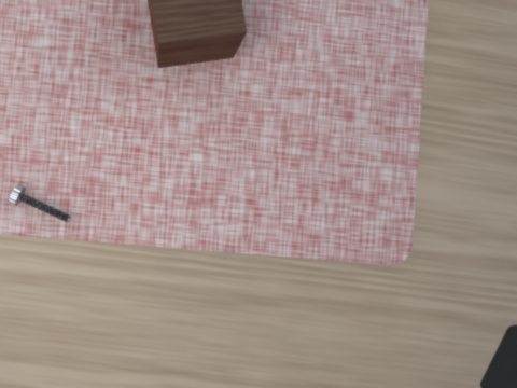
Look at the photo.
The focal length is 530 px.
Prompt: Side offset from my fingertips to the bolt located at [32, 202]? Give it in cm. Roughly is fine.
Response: left: 10 cm

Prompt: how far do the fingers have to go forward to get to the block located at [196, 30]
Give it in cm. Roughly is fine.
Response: approximately 26 cm

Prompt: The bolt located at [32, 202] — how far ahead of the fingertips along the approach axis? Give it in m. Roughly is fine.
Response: approximately 0.23 m

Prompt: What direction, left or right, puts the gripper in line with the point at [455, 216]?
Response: right

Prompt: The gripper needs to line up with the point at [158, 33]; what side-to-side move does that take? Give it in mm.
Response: left: 17 mm

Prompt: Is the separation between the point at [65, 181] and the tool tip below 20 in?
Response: yes

